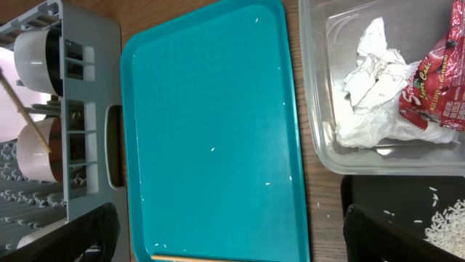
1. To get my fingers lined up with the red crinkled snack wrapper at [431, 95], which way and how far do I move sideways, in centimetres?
right: 17.2cm
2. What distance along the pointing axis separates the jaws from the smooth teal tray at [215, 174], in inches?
about 8.7in
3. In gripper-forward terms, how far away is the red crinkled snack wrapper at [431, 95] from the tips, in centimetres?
about 12.4cm
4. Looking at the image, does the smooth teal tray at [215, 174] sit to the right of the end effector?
no
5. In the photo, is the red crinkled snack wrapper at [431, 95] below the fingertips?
no
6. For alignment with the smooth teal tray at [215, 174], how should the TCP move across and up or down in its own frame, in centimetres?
left: 2.4cm; down: 13.5cm
